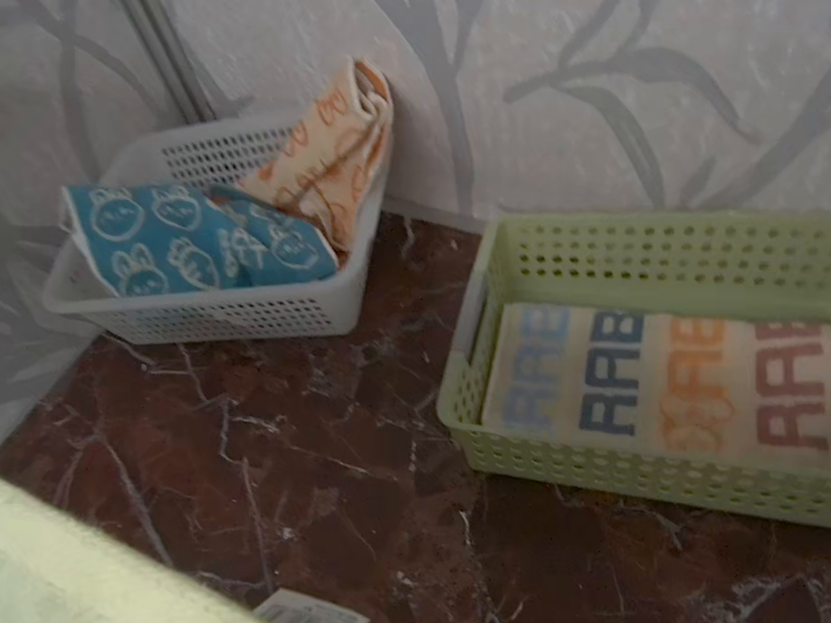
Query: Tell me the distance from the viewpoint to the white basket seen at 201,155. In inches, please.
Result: about 29.1 inches
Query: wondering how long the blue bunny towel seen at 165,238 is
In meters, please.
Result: about 0.245 meters
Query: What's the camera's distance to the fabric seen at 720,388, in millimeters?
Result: about 472 millimeters
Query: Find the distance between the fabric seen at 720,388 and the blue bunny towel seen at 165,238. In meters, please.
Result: about 0.518 meters
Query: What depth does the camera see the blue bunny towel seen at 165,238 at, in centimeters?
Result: about 61.5 centimeters
